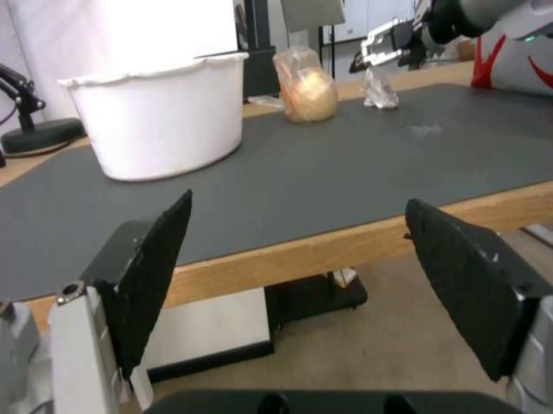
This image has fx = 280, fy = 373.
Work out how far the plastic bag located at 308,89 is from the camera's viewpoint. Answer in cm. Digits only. 43.6
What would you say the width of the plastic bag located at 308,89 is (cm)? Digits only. 8.4
